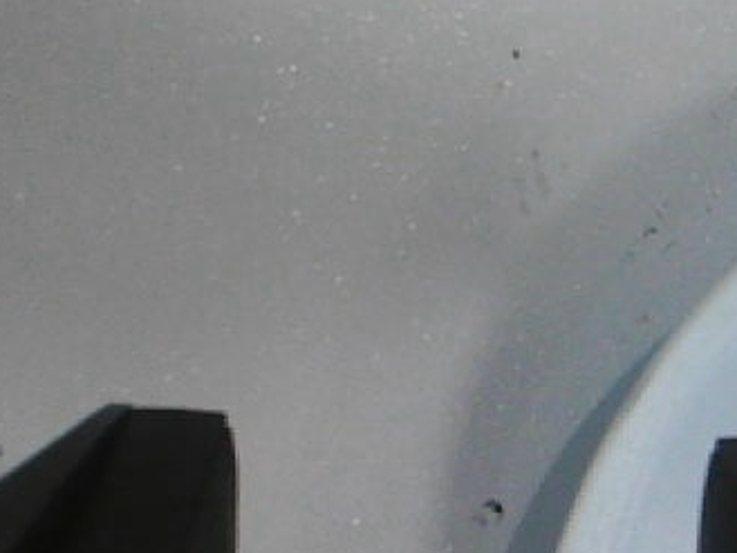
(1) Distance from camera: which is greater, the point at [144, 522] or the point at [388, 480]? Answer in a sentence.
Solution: Between the point at [144, 522] and the point at [388, 480], the one lying at greater depth is the point at [388, 480].
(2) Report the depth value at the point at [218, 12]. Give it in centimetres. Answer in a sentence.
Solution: The camera sees the point at [218, 12] at a depth of 16.7 centimetres.
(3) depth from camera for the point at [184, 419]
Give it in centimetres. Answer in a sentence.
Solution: The picture puts the point at [184, 419] at a depth of 11.3 centimetres.
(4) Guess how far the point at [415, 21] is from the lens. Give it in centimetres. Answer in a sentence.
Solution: In this image, the depth of the point at [415, 21] is roughly 16.9 centimetres.
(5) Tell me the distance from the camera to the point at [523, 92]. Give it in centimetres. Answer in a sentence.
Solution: The distance between the lens and the point at [523, 92] is 17.0 centimetres.
